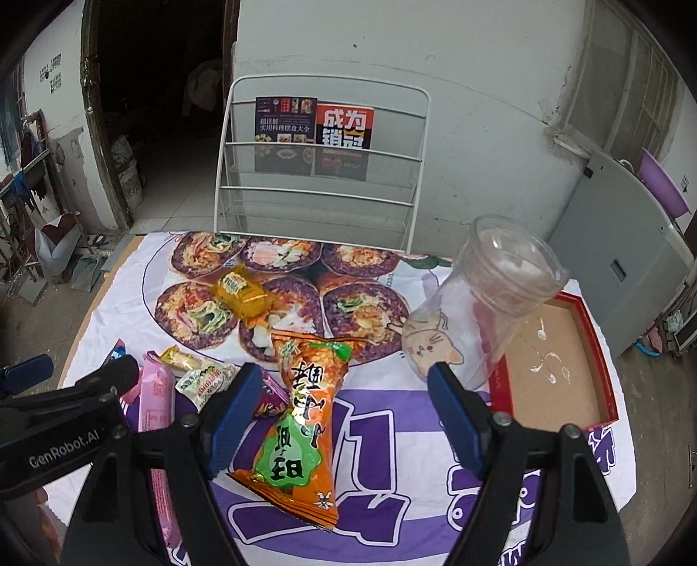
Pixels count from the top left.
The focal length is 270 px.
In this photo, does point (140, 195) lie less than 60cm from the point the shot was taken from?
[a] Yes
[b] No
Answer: [b]
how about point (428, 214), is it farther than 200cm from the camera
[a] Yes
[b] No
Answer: [b]
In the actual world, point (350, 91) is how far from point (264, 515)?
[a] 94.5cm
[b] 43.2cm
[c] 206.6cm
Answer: [a]
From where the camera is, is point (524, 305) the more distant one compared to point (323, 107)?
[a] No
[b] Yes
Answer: [a]
